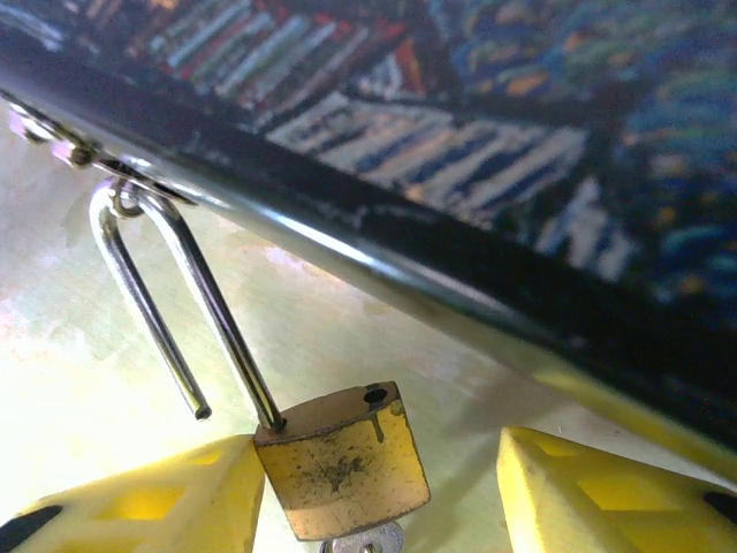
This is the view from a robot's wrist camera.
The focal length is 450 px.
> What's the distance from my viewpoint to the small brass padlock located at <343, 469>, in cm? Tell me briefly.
Somewhere near 8.6 cm.
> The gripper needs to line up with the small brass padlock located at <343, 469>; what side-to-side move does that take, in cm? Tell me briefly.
0.7 cm to the left.
